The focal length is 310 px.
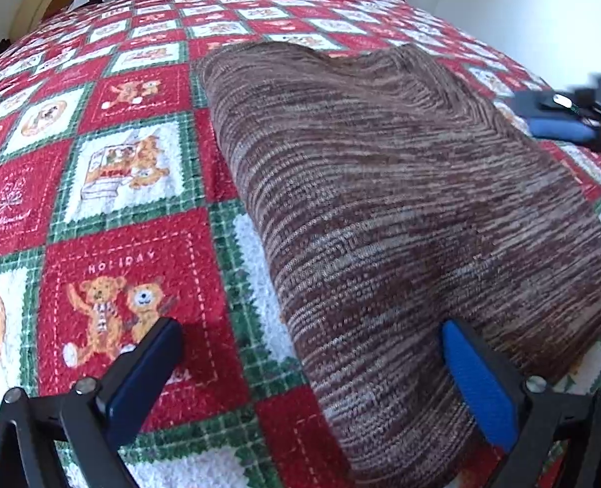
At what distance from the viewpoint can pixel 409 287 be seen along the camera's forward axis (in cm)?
10.1

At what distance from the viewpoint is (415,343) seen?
94mm

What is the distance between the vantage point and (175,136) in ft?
0.57

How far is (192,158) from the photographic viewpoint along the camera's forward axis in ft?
0.54

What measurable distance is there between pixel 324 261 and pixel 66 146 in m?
0.19

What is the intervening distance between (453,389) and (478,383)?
0.062 ft

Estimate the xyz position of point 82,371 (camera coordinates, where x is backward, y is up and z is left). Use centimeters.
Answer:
(-9.3, -5.2, 8.8)

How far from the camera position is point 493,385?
67 millimetres

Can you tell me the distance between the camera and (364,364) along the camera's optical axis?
87 millimetres

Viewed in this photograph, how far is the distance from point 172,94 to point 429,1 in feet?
6.18

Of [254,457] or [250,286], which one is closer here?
[254,457]

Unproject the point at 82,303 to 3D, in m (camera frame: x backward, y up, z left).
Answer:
(-0.108, -0.027, 0.095)

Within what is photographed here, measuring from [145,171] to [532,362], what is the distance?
8.56 inches

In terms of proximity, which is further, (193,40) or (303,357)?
(193,40)

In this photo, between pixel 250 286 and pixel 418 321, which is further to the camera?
pixel 250 286

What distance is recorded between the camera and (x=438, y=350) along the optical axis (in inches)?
3.83

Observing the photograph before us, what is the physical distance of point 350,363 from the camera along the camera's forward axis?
8.8 centimetres

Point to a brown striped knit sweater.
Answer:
(394, 211)
